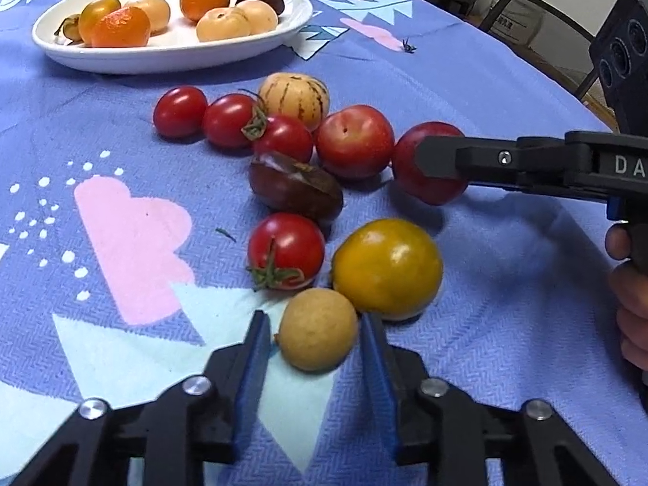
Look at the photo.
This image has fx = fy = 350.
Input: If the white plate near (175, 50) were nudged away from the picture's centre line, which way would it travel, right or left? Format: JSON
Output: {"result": "left"}
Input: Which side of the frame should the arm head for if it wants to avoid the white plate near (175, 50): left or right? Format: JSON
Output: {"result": "right"}
